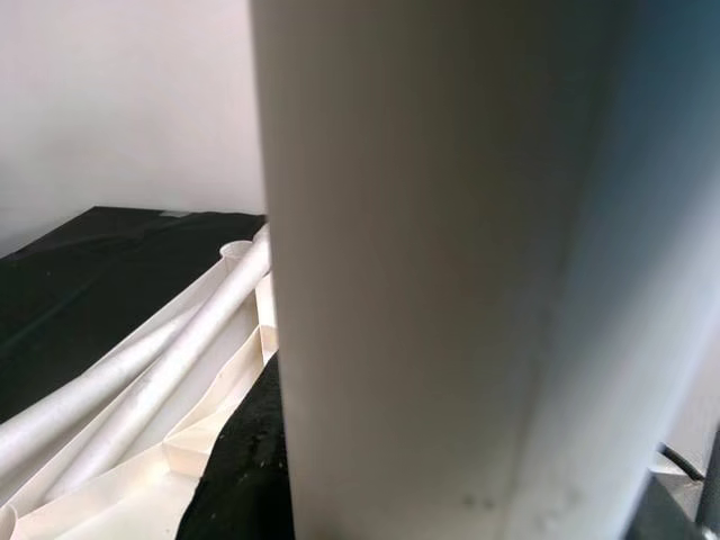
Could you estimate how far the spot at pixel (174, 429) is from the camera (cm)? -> 36.6
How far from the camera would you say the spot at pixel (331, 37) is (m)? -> 0.047
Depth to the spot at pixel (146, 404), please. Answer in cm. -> 37.9
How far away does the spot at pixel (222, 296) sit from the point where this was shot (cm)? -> 47.9
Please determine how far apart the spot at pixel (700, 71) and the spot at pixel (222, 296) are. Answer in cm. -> 47.3
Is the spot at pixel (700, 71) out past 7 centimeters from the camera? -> no
